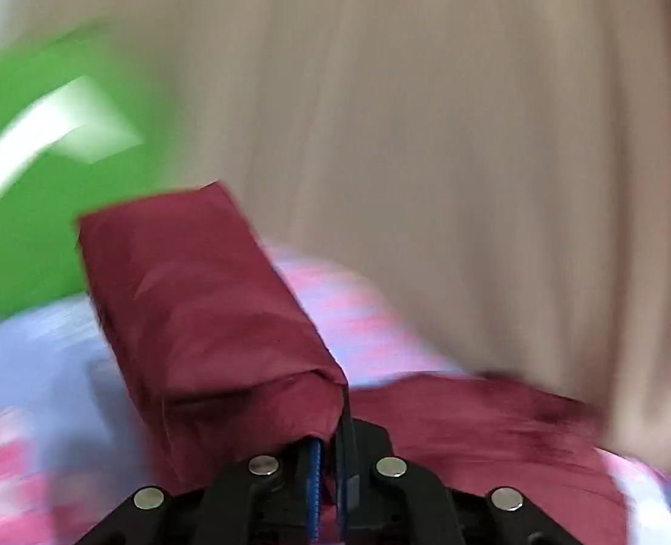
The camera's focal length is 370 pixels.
Out of the spot at (614, 122) and the spot at (576, 256), closest to the camera is the spot at (614, 122).
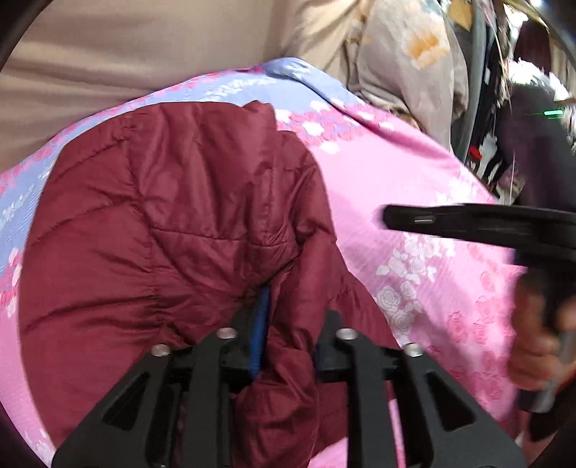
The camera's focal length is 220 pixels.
Out of the pink bedspread located at (414, 187) and the spot at (199, 81), closest to the camera is the pink bedspread located at (414, 187).
